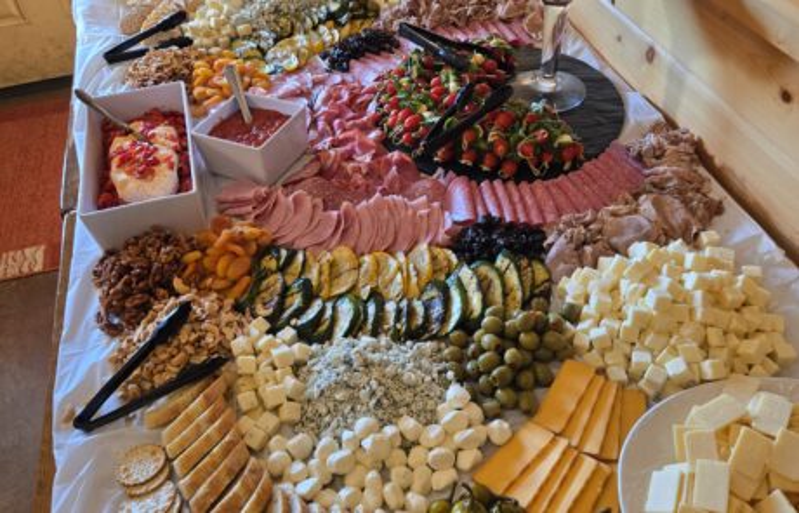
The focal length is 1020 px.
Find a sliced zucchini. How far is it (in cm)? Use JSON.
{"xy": [509, 282], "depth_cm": 125.6}
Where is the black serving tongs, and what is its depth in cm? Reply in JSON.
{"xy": [134, 364], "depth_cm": 117.9}
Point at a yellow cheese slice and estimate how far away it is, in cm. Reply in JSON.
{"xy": [563, 395], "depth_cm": 114.2}
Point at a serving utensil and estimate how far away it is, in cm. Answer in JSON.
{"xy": [108, 113], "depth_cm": 149.6}
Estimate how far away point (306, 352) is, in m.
1.197
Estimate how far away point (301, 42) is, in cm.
176.3
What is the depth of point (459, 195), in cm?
138.5
